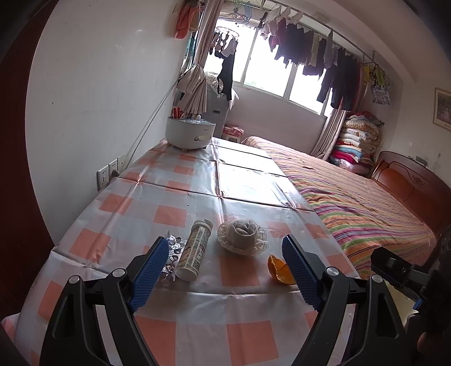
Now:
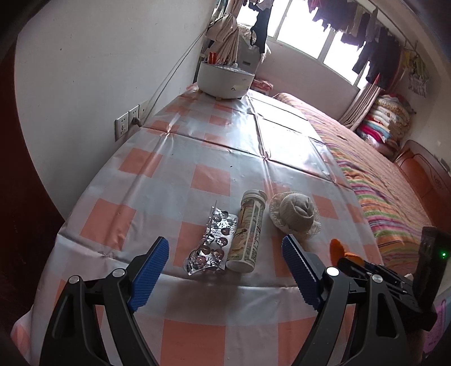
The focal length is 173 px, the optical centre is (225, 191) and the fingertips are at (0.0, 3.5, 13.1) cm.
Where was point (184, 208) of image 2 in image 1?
[147, 236]
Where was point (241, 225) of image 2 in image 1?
[187, 244]
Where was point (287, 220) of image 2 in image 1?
[231, 240]
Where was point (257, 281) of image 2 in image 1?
[205, 289]
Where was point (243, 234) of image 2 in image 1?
[188, 250]
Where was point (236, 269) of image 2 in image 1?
[185, 278]
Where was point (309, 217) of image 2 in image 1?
[248, 235]
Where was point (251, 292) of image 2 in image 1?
[199, 297]
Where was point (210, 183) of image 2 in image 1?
[169, 218]
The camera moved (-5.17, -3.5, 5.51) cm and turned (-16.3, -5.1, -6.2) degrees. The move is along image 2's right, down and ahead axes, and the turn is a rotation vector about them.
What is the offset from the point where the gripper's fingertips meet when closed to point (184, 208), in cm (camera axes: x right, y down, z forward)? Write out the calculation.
Match in image 1: (147, 236)
Lens distortion: too large to triangulate
Depth ≈ 20.6 cm
Right of the camera = (x − centre x) × depth / focal length = (184 − 225) × 20.6 / 173 = -4.9 cm
Down from the camera = (y − centre y) × depth / focal length = (208 − 191) × 20.6 / 173 = 2.0 cm
From the fingertips = (right, down, depth) − fingertips = (-4.9, 2.0, 20.6) − (0.0, 3.5, 13.1) = (-4.9, -1.5, 7.5) cm
Between the fingers? no
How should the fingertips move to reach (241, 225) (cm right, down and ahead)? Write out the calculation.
Match in image 1: (187, 244)
Lens distortion: too large to triangulate
Depth ≈ 18.2 cm
Right of the camera ≈ 1.8 cm
Down from the camera ≈ 3.7 cm
From the fingertips = (right, down, depth) − fingertips = (1.8, 3.7, 18.2) − (0.0, 3.5, 13.1) = (1.8, 0.2, 5.1) cm
Between the fingers? no
